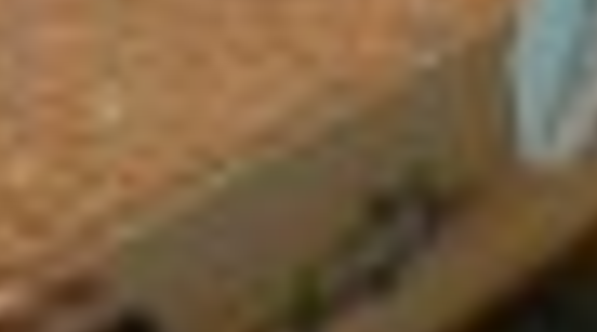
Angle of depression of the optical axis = 54 degrees
